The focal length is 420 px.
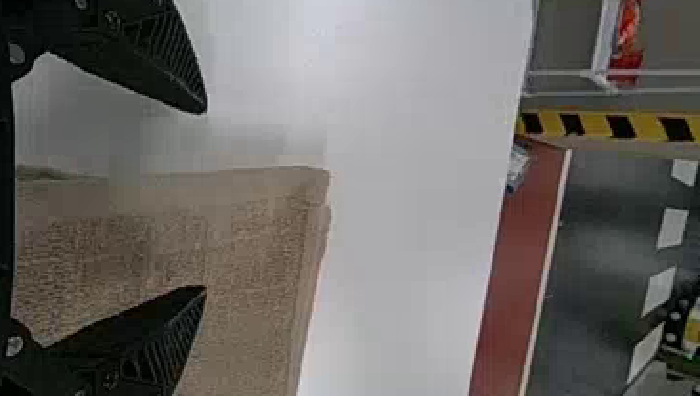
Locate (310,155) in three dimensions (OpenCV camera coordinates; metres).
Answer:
(-0.023, -0.025, 0.249)

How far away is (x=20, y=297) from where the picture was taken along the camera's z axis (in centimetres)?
16.7

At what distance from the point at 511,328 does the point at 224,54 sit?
2.785 metres

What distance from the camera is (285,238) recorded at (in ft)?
0.804

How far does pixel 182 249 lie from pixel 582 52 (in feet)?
6.597

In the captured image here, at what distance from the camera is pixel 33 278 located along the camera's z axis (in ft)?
0.554

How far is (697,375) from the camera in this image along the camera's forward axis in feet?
21.098

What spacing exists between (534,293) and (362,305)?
2.799 m

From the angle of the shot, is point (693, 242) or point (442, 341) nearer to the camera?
point (442, 341)

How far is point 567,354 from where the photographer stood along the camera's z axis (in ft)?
11.187

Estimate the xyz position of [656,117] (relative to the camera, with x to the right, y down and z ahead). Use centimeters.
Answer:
(119.0, -31.2, 155.8)

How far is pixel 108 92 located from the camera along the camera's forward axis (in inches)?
6.87

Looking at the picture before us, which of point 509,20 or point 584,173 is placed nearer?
point 509,20

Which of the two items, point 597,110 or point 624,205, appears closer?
point 597,110

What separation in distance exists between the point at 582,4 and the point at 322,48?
2.000m

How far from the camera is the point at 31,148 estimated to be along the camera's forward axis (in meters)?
0.161

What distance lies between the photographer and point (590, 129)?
1.760 meters
